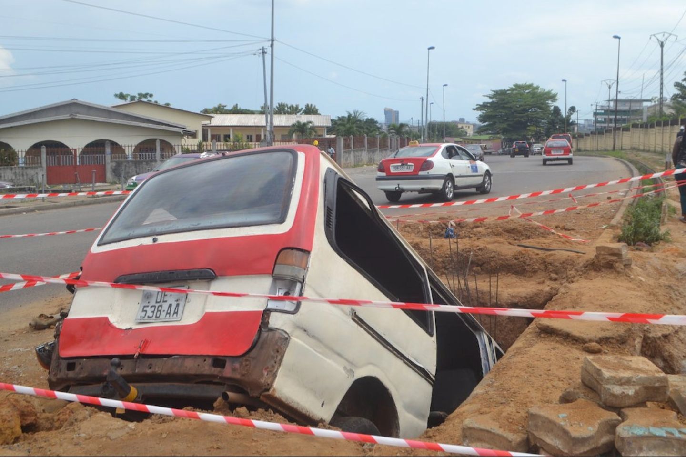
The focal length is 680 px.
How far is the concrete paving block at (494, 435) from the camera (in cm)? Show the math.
Edges: (461, 428), (527, 437)
True size: about 30.5 cm
Size in the image = sqrt((527 - 461)^2 + (437 - 428)^2) = 67 px
Depth = focal length * true size / size in the image = 680 * 30.5 / 67 = 309.6 cm
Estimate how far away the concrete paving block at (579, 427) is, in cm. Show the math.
Edges: (527, 421), (621, 421)
True size: about 39.9 cm
Size in the image = 621 - 527 = 94 px
Depth = focal length * true size / size in the image = 680 * 39.9 / 94 = 288.6 cm
